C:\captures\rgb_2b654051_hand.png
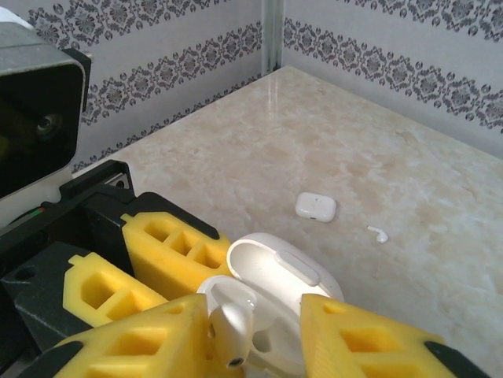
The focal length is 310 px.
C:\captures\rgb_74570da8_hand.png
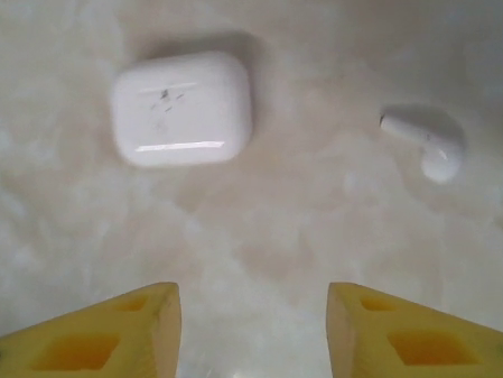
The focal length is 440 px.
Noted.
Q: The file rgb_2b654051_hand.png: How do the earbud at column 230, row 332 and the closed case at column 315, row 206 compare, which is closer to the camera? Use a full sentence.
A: Of the closed case at column 315, row 206 and the earbud at column 230, row 332, the one nearer the lens is the earbud.
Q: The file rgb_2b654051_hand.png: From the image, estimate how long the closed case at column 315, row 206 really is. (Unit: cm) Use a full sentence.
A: From one end to the other, the closed case at column 315, row 206 is roughly 5.9cm.
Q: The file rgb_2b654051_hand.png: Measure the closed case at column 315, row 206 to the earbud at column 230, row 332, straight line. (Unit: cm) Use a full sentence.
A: The closed case at column 315, row 206 and the earbud at column 230, row 332 are 38.7cm apart.
